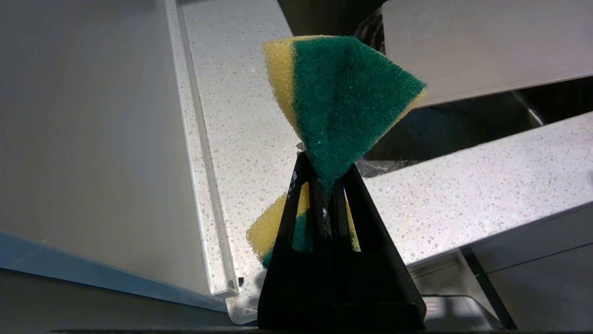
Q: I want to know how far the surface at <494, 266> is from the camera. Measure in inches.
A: 33.5 inches.
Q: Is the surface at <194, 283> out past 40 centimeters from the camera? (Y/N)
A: N.
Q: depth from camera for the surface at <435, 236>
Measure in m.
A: 0.304 meters.
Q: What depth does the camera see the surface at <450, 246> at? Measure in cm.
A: 29.9 centimeters.
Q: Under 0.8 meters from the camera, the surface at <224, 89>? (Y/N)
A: Y.
